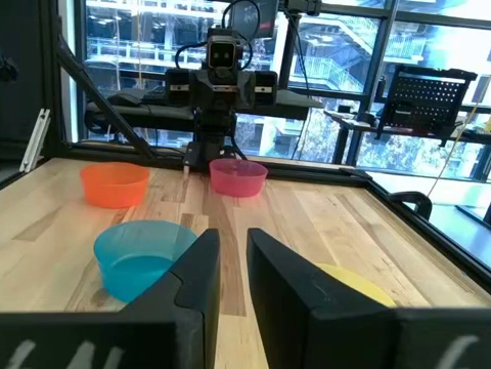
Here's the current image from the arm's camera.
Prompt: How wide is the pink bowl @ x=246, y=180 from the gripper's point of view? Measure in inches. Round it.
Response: 4 inches.

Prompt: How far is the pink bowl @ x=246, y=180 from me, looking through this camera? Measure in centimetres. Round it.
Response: 64 centimetres.

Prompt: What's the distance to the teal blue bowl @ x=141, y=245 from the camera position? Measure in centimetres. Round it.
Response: 41 centimetres.

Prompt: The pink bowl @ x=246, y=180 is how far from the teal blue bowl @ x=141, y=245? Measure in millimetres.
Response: 290 millimetres.

